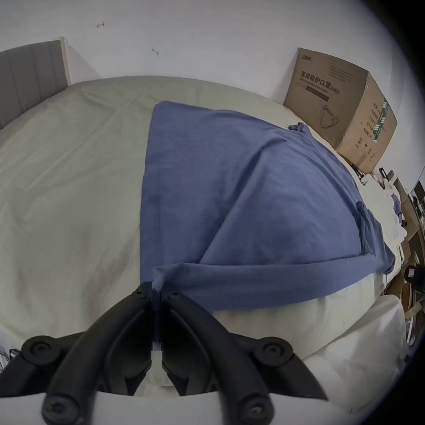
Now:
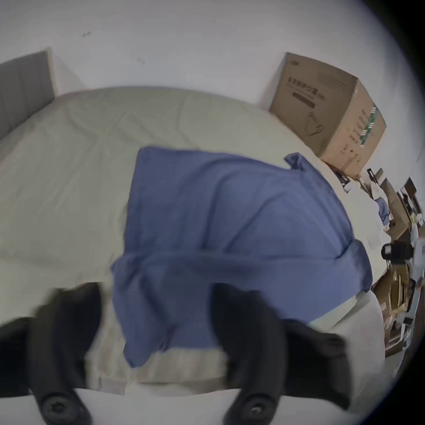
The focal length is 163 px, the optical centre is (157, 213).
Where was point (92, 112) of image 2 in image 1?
[107, 93]
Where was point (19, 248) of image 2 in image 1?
[18, 207]
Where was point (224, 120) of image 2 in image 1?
[241, 105]
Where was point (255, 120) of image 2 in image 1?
[271, 109]
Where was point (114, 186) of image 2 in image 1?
[133, 146]
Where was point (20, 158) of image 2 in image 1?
[31, 130]
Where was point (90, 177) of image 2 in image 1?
[107, 139]
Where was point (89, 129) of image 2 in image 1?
[105, 104]
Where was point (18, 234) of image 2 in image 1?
[19, 194]
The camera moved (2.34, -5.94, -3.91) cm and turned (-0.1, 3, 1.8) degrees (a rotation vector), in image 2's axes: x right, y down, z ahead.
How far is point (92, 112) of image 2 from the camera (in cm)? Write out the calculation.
Same point in image 1: (107, 93)
Lens distortion: too large to triangulate
Depth by eye ≈ 51.3 cm
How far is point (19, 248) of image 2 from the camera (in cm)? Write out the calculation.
Same point in image 1: (18, 207)
Lens distortion: too large to triangulate
Depth by eye ≈ 20.2 cm
